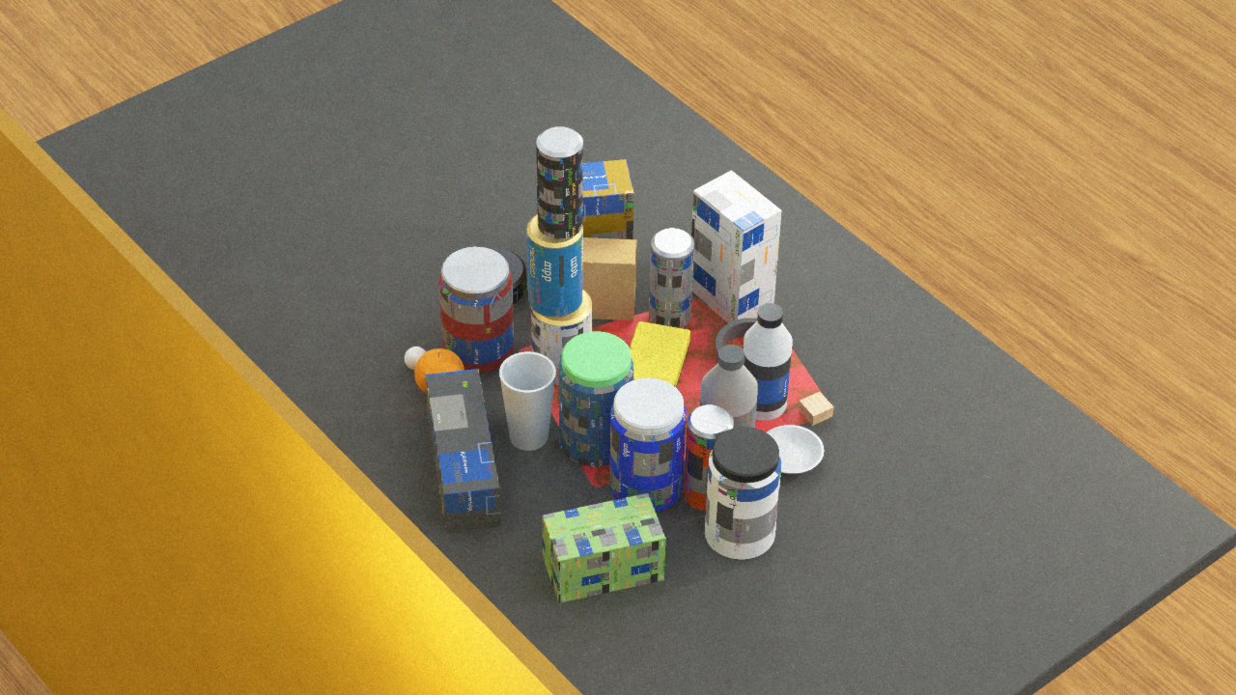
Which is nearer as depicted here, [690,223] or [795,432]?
[795,432]

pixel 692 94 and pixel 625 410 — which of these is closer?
pixel 625 410

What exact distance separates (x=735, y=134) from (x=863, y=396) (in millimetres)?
1736

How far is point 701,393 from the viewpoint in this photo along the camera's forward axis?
283.3 centimetres

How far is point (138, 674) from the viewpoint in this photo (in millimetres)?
3247

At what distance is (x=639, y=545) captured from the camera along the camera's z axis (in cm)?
273.2

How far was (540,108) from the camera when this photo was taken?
3.377 meters

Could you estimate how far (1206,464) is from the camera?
13.400 feet

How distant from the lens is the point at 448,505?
2.800 meters

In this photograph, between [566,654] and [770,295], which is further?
[770,295]

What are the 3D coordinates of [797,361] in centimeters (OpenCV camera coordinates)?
(22.3, 1.7, 303.8)

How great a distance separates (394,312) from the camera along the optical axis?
3.091 metres

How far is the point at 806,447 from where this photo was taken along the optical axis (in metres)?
2.930

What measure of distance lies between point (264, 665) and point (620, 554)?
1.400 ft

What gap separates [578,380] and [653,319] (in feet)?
0.926

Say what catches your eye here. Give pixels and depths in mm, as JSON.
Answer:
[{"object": "box", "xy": [734, 247], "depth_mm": 2987}, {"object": "can", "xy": [554, 272], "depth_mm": 2872}]

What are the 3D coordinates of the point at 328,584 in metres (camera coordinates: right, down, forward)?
(-0.292, 0.239, 2.464)

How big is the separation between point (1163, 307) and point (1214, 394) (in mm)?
220
